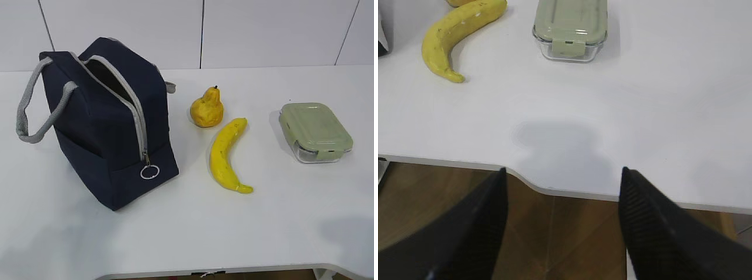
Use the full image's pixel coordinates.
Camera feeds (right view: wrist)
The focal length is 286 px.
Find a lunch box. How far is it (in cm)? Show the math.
Position in the image: (571, 26)
Edges: (532, 31), (607, 31)
Size in pixels = 607 - 532 = 75 px
Actual size: about 10.5 cm
Depth = focal length * actual size / size in pixels = 286 * 10.5 / 75 = 40.0 cm
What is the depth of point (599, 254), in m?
1.035
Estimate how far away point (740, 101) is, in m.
0.404
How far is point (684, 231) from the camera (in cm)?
7.5
